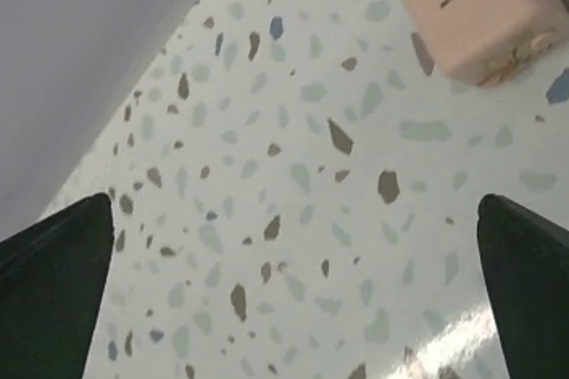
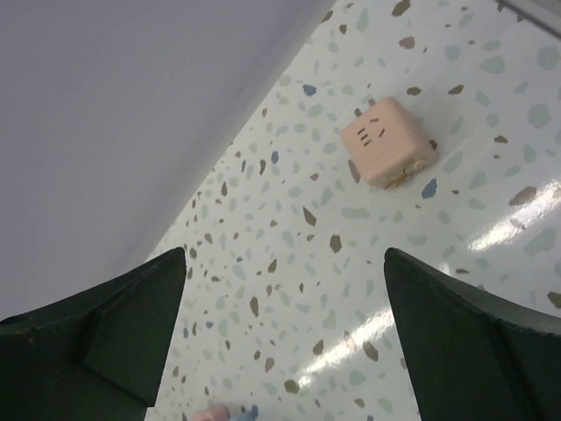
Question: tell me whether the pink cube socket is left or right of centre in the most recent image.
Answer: right

